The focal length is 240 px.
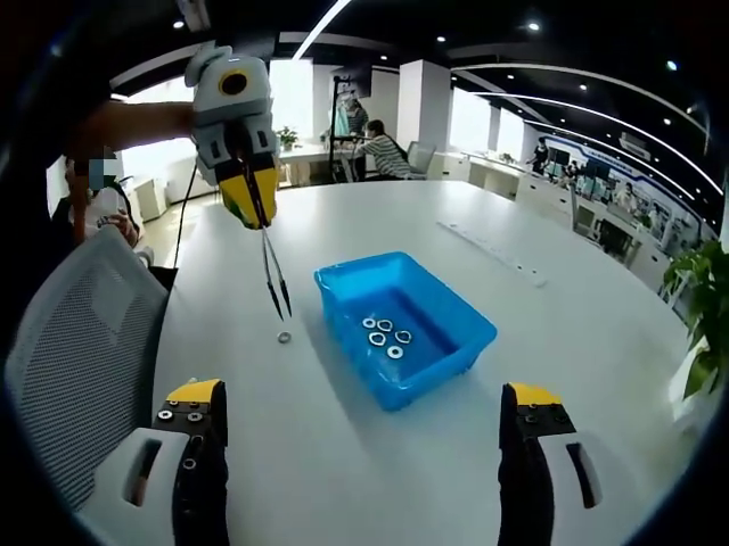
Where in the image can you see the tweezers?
(286, 297)

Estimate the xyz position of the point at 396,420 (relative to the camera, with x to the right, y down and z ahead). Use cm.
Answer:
(2.5, 12.0, 17.6)

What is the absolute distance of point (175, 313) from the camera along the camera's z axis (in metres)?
0.255

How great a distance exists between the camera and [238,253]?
398 millimetres

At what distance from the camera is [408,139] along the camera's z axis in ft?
12.554

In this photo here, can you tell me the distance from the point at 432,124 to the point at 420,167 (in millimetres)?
2301

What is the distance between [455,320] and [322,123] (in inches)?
162.04

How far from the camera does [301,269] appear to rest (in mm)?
362

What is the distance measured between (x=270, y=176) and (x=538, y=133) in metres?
7.207

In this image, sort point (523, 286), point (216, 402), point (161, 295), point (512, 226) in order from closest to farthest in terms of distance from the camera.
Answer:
point (216, 402)
point (161, 295)
point (523, 286)
point (512, 226)

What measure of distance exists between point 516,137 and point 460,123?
2.050 m

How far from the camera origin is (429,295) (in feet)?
0.889

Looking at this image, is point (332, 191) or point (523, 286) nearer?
point (523, 286)

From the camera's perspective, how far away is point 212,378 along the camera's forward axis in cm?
18.9

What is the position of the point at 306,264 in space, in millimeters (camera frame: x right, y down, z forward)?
(-95, -21, 372)

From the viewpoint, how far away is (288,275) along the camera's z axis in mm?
345

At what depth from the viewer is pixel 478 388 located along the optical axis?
199mm

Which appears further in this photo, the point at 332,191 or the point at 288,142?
the point at 288,142
